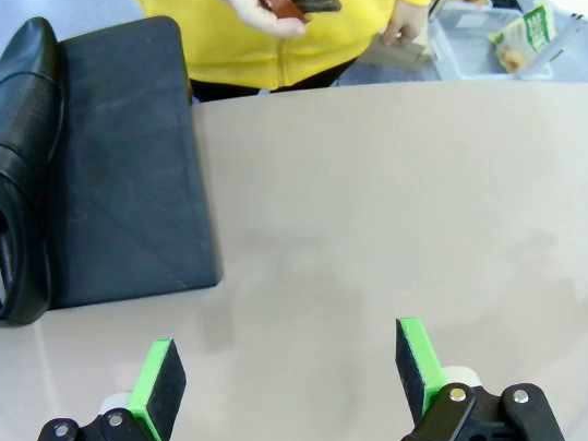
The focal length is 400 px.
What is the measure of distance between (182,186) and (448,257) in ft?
0.965

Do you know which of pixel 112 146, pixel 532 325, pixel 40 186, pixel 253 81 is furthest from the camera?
pixel 253 81

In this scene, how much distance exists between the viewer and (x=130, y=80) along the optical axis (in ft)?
1.041

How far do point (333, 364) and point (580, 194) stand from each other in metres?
0.414

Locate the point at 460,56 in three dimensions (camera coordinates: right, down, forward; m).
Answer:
(0.735, -0.719, 1.533)

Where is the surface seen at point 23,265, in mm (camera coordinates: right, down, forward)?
(-198, 33, 243)

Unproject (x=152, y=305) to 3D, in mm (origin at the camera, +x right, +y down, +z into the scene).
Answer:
(-147, 88, 387)

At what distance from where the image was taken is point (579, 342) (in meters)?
0.418

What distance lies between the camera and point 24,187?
9.56 inches

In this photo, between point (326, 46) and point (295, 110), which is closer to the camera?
point (295, 110)

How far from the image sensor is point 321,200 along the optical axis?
423 mm

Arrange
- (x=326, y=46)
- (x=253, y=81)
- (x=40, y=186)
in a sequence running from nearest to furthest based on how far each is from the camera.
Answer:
(x=40, y=186), (x=326, y=46), (x=253, y=81)

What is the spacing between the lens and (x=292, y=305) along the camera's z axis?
1.311ft

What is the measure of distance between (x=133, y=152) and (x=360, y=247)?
0.246 metres

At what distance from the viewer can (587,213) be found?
453mm

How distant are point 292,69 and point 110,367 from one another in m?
0.478

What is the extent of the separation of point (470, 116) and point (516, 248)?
17.5cm

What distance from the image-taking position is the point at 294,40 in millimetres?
516

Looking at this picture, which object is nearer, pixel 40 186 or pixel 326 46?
pixel 40 186

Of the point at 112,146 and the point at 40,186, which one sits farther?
the point at 112,146

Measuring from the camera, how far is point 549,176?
0.456 m

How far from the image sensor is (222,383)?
14.89 inches

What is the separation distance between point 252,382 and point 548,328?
36.8cm
